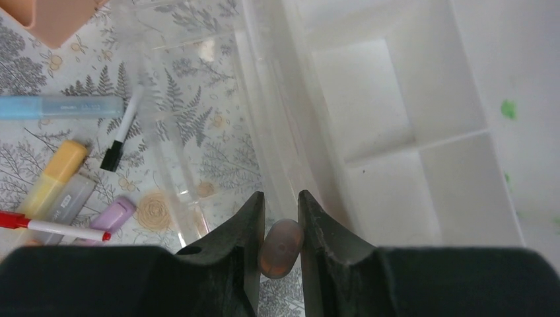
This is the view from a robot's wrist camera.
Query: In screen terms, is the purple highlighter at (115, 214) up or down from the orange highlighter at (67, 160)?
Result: Down.
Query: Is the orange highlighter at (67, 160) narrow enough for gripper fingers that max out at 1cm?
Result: No.
